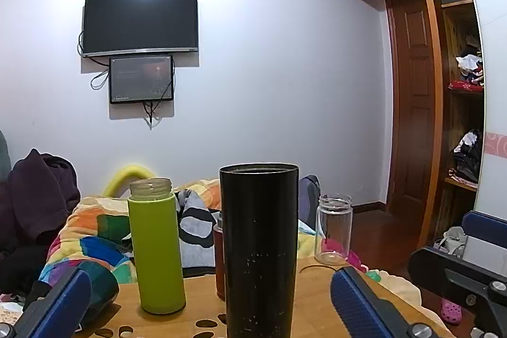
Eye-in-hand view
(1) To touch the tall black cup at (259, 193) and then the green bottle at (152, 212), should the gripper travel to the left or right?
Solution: Left.
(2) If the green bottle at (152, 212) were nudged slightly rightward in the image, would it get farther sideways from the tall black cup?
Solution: No.
